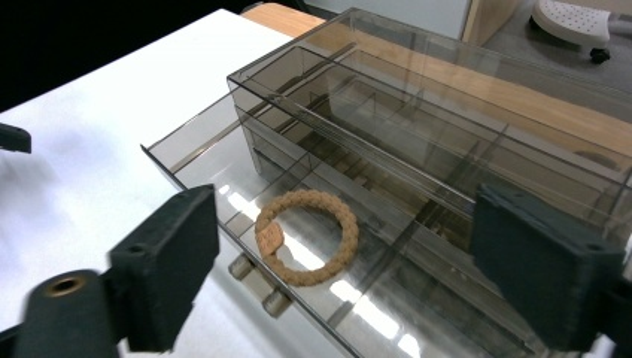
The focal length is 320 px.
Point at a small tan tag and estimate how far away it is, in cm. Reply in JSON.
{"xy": [269, 236], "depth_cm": 16.5}
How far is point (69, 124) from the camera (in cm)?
37.7
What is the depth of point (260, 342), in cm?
20.9
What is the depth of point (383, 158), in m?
0.16
